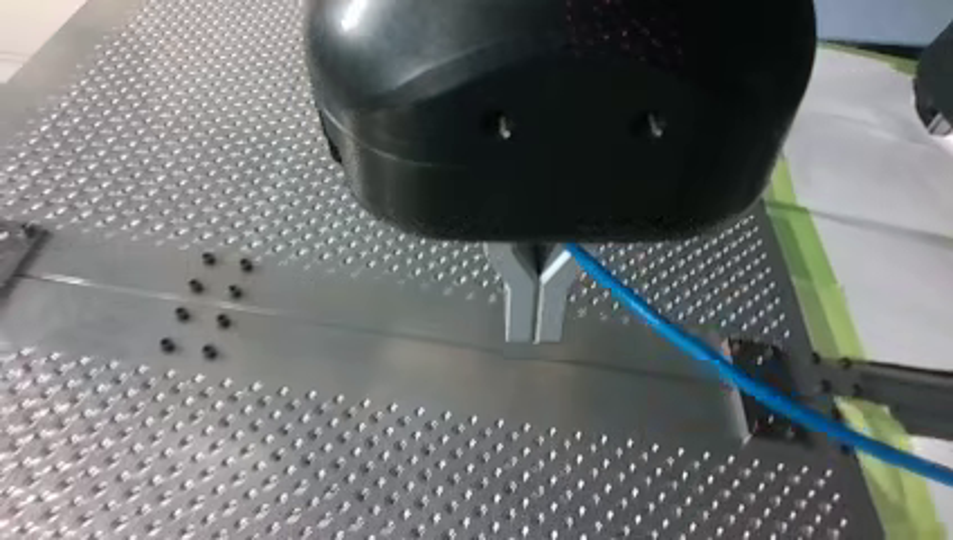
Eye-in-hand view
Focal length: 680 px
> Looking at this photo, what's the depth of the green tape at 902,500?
52.3 centimeters
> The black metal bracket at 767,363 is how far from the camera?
58.9 centimeters
